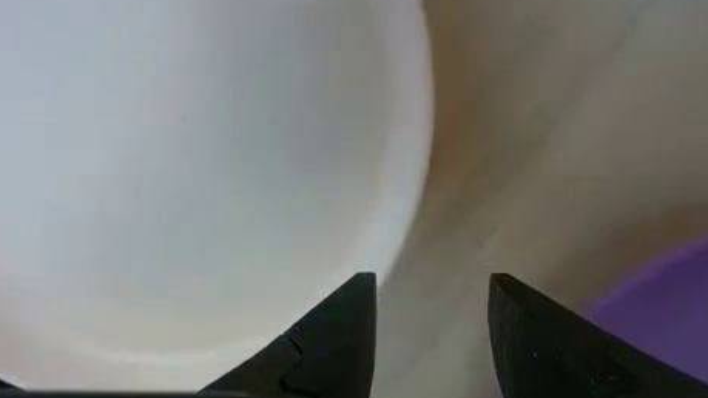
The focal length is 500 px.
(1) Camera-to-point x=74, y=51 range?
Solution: About 16.2 centimeters from the camera.
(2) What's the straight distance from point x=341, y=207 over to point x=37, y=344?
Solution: It's about 12.3 centimeters.
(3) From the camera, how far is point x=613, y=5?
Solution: The depth is 13.1 centimeters.
